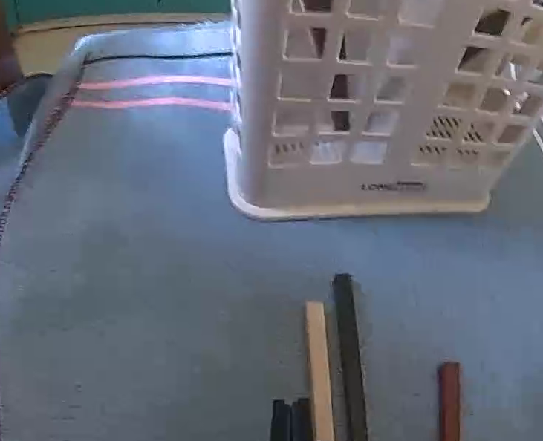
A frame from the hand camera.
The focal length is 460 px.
Point [24, 120]: more than 4 inches from the lens or not? Yes or no?
Answer: Yes
Which is closer: point [38, 133], point [322, 35]?
Answer: Point [322, 35]
Kindly provide the distance between point [38, 133] and point [170, 85]. Use inches.
Answer: 3.0 inches
